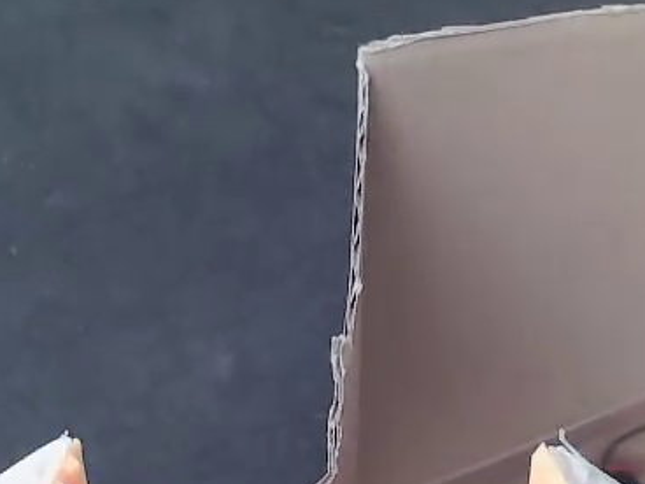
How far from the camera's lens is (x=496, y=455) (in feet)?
0.88

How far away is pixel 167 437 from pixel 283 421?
43mm

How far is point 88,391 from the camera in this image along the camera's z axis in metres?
0.35

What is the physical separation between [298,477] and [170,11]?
10.91 inches

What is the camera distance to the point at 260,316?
0.38m

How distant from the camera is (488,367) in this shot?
9.56 inches

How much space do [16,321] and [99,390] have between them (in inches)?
1.85

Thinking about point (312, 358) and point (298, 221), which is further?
point (298, 221)

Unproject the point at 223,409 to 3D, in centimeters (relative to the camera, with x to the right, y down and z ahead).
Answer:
(-3.7, 6.2, 35.4)

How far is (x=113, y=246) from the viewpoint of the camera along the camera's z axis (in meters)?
0.40

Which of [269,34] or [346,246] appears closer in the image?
[346,246]

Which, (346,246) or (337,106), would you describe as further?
(337,106)

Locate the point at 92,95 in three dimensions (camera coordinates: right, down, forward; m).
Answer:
(-0.112, -0.072, 0.455)

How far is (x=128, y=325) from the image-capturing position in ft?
1.22

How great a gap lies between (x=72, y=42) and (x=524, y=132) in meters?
0.34

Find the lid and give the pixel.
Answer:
(589, 214)

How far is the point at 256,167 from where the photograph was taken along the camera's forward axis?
43.5cm

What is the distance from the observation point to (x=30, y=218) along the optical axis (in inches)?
15.79
